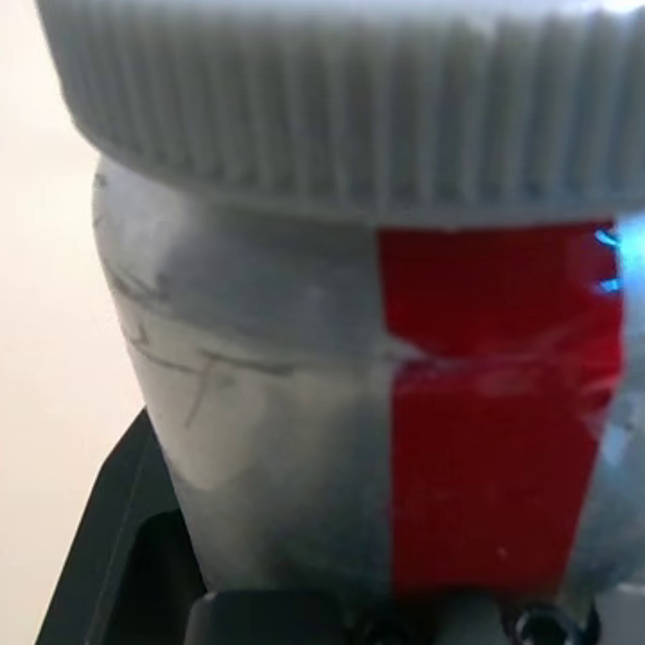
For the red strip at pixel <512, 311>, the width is 1.7 cm.
